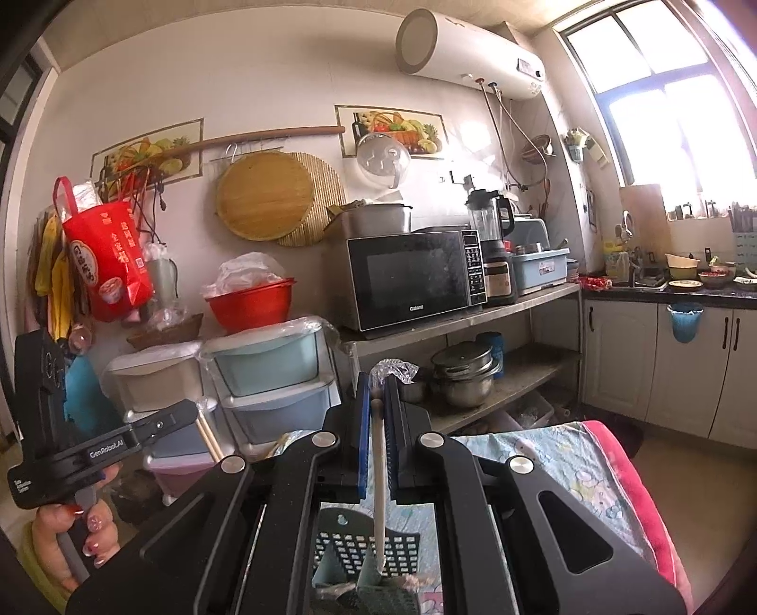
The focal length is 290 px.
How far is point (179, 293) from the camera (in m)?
0.906
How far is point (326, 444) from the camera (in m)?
0.077
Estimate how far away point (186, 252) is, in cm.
90.3
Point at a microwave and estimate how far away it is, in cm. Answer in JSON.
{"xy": [384, 280], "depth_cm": 81.3}
